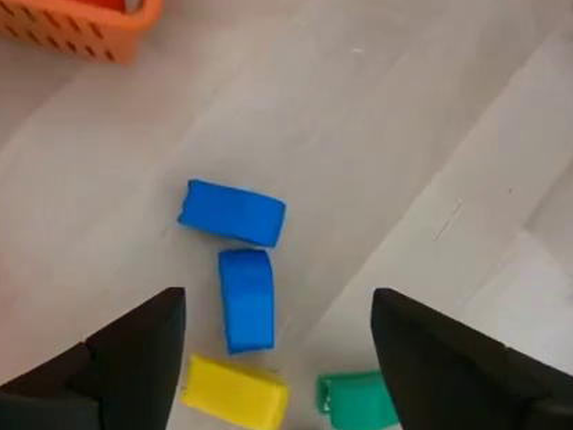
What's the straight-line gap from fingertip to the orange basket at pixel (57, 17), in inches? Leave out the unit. 4.3
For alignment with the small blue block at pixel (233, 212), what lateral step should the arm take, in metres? 0.011 left
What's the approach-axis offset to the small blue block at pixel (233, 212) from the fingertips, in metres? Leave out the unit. 0.062
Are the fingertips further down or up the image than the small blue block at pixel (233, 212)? down
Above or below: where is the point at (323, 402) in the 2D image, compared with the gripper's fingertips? below
